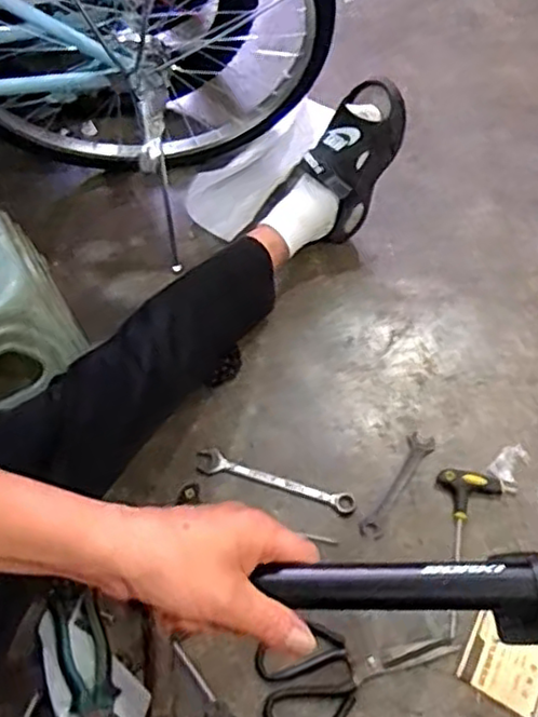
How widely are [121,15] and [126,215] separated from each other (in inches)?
12.98

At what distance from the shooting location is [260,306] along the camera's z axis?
1.074m

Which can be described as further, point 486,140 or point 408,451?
point 486,140

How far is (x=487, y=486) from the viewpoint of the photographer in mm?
957

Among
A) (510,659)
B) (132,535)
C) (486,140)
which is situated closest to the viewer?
(132,535)

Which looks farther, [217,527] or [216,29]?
[216,29]

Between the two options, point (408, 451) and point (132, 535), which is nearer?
point (132, 535)

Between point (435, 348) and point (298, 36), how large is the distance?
0.503 metres

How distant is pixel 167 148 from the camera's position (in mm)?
1189

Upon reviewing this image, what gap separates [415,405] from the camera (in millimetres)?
1025

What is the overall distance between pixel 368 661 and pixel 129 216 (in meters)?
0.745

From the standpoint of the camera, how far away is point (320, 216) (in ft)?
3.406

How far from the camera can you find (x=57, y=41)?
97.6 centimetres

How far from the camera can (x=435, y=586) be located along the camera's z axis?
0.449 meters

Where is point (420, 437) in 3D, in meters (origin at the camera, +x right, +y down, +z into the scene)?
(0.207, 0.106, 1.003)

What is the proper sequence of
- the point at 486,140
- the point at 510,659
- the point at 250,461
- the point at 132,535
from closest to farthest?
the point at 132,535, the point at 510,659, the point at 250,461, the point at 486,140

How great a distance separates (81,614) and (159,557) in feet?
1.729

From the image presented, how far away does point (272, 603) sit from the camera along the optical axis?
45.7 cm

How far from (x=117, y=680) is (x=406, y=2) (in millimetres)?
1320

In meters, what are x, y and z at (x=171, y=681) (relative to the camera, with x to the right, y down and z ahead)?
(-0.110, 0.358, 0.855)

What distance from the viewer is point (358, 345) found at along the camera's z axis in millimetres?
1067

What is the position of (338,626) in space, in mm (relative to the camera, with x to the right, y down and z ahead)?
(82, 311, 888)

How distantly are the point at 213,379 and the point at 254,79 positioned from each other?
59.2 centimetres
